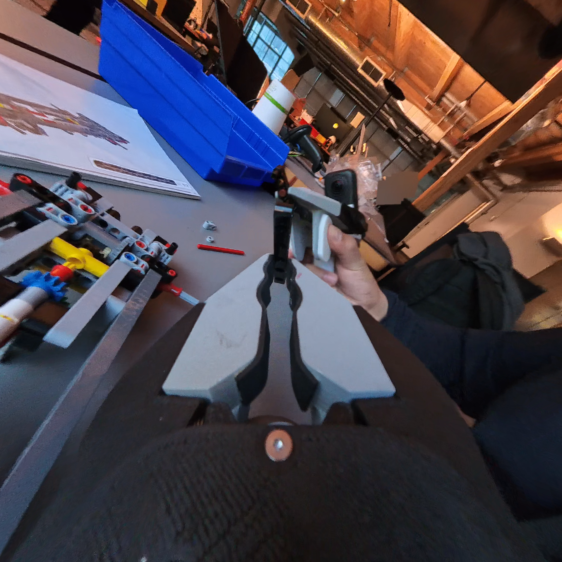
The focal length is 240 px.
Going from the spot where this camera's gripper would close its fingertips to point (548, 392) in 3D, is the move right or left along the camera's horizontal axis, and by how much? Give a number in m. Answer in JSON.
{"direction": "right", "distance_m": 0.247}

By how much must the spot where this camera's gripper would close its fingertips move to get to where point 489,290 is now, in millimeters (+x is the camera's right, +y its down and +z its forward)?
(799, 50, 751)

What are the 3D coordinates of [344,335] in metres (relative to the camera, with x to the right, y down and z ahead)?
(0.022, 0.019, 0.081)

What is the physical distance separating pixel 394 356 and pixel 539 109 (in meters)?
4.295

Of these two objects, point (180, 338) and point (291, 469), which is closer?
point (291, 469)

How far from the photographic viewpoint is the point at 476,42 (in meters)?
2.798

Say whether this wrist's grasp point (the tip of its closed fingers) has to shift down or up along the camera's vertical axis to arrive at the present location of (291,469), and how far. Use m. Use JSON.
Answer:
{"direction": "down", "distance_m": 0.052}

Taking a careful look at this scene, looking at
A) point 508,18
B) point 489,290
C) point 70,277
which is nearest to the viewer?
point 70,277

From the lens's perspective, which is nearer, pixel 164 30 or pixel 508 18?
pixel 164 30

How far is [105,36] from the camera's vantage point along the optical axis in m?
0.359

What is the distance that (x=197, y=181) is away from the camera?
35.8cm

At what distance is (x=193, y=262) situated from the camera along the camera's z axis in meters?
0.228

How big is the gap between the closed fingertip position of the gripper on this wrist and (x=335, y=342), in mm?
84

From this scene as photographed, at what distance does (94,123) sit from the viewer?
27.8cm

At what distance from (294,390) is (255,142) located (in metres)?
0.555

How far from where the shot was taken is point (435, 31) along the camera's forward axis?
2942mm

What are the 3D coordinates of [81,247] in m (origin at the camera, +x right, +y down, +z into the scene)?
(-0.101, -0.017, 0.120)

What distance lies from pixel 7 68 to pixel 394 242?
3.581 meters

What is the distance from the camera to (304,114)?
457.9 centimetres

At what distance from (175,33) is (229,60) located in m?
1.402

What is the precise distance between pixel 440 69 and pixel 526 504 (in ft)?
21.407

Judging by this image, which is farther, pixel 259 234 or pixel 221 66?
pixel 221 66

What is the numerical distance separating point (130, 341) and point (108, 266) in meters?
0.051

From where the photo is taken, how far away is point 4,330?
78mm

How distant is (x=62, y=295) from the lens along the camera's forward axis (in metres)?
0.099

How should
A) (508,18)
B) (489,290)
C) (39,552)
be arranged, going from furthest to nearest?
1. (508,18)
2. (489,290)
3. (39,552)

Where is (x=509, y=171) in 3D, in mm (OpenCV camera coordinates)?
(4769, -2288, 4922)
